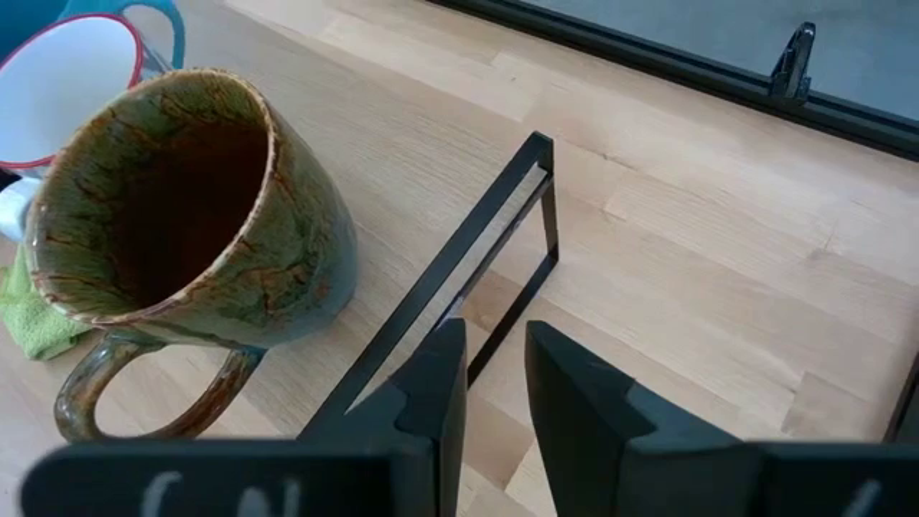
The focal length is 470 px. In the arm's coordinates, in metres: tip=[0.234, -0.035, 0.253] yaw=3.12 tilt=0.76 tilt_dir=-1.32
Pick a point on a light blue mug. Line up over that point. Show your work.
Light blue mug: pixel (26, 22)
Going straight down, the gripper lands at: (559, 405)
Gap right in the image ~ -0.292 m
Gap up in the image ~ 0.212 m
Image right, in the arm's axes = (cos(yaw), sin(yaw)) = (cos(3.12), sin(3.12)) = (-1.000, 0.022)
Image up, in the arm's axes = (-sin(yaw), cos(yaw)) = (-0.022, -1.000)
Move = gap right * image right + gap up * image up = -0.292 * (-1.000, 0.022) + 0.212 * (-0.022, -1.000) = (0.287, -0.218) m
New position = tip + move = (0.234, -0.035) + (0.287, -0.218) = (0.521, -0.253) m
Distance to move = sqrt(0.287**2 + (-0.218)**2) = 0.360 m
Lined up before moving (within 0.02 m)? 0.360 >= 0.02, so no
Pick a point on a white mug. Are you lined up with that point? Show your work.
White mug: pixel (84, 59)
Going straight down, the gripper lands at: (559, 405)
Gap right in the image ~ -0.196 m
Gap up in the image ~ 0.142 m
Image right, in the arm's axes = (cos(yaw), sin(yaw)) = (cos(3.12), sin(3.12)) = (-1.000, 0.022)
Image up, in the arm's axes = (-sin(yaw), cos(yaw)) = (-0.022, -1.000)
Move = gap right * image right + gap up * image up = -0.196 * (-1.000, 0.022) + 0.142 * (-0.022, -1.000) = (0.193, -0.146) m
New position = tip + move = (0.234, -0.035) + (0.193, -0.146) = (0.427, -0.181) m
Distance to move = sqrt(0.193**2 + (-0.146)**2) = 0.242 m
Lined up (within 0.02 m)? 0.242 >= 0.02, so no
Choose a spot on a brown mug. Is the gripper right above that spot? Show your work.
Brown mug: pixel (193, 249)
Going straight down, the gripper lands at: (559, 405)
Gap right in the image ~ -0.160 m
Gap up in the image ~ 0.062 m
Image right, in the arm's axes = (cos(yaw), sin(yaw)) = (cos(3.12), sin(3.12)) = (-1.000, 0.022)
Image up, in the arm's axes = (-sin(yaw), cos(yaw)) = (-0.022, -1.000)
Move = gap right * image right + gap up * image up = -0.160 * (-1.000, 0.022) + 0.062 * (-0.022, -1.000) = (0.159, -0.066) m
New position = tip + move = (0.234, -0.035) + (0.159, -0.066) = (0.393, -0.101) m
Distance to move = sqrt(0.159**2 + (-0.066)**2) = 0.172 m
Lined up (within 0.02 m)? 0.172 >= 0.02, so no
